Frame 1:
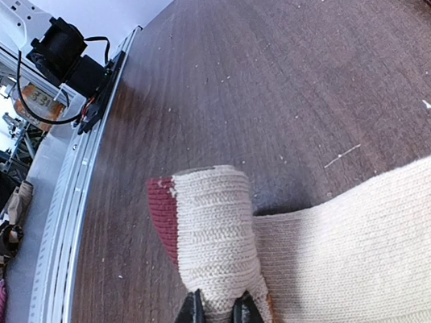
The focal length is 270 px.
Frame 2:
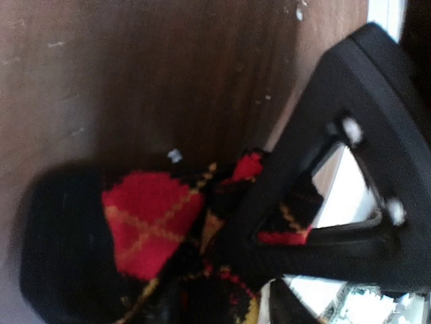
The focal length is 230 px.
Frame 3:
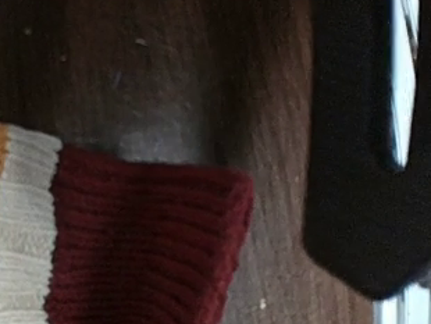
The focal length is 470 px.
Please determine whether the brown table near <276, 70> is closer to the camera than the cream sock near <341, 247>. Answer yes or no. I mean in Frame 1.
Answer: No.
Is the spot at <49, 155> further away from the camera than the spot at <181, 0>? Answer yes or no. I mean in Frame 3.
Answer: No.
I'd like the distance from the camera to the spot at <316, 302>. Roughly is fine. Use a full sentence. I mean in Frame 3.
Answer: By my estimate, the spot at <316, 302> is 14 centimeters from the camera.
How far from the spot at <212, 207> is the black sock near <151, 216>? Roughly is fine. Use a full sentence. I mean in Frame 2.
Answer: The actual distance between the black sock near <151, 216> and the spot at <212, 207> is close to 2 centimeters.
